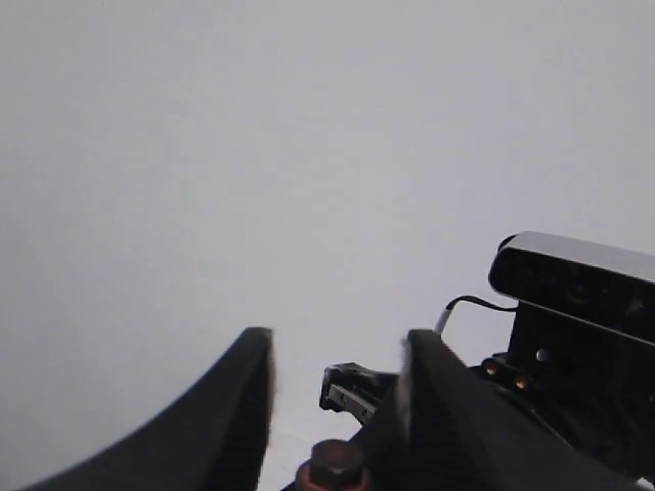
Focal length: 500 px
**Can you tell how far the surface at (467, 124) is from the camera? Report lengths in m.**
Maybe 0.653 m.

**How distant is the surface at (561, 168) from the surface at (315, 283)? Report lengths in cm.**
Around 36.5 cm.

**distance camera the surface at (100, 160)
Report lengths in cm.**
The depth is 88.6 cm.

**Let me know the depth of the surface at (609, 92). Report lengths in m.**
I'd say 0.586 m.

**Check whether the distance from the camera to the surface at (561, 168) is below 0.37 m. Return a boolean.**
False

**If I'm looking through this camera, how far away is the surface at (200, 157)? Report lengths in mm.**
The depth is 813 mm.

